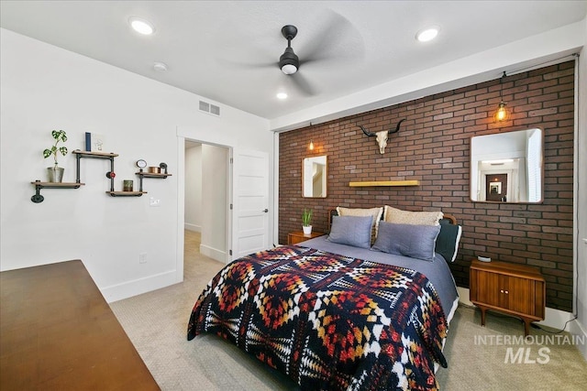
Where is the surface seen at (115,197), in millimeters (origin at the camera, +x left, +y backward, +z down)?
(2161, -2873, 22)

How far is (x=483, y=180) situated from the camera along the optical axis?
8.78 ft

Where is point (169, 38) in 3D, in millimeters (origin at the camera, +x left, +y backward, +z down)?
(1206, -2301, -1530)

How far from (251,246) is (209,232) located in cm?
103

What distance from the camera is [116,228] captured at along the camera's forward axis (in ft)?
9.48

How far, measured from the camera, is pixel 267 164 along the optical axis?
15.5ft

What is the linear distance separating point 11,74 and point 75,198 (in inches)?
49.8

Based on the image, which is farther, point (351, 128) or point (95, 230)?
point (351, 128)

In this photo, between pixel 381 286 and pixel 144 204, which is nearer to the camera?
pixel 381 286

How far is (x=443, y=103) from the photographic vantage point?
117 inches

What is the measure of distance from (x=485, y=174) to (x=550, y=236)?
816 mm

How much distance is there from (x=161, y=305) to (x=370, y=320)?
8.19 feet

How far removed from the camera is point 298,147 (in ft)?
15.0

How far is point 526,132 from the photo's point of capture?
2439mm

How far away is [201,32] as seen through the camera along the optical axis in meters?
2.22

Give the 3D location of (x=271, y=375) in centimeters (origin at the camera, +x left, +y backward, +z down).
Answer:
(17, -175, 133)

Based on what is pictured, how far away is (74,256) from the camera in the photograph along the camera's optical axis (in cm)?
260

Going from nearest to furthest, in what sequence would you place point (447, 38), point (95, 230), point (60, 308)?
point (60, 308) < point (447, 38) < point (95, 230)

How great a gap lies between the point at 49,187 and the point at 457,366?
4.06 meters

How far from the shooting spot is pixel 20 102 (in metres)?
2.29

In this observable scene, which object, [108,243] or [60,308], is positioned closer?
[60,308]

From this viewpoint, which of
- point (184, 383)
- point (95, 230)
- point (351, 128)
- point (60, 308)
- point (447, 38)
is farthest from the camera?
point (351, 128)

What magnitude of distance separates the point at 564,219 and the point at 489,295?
1.02 metres
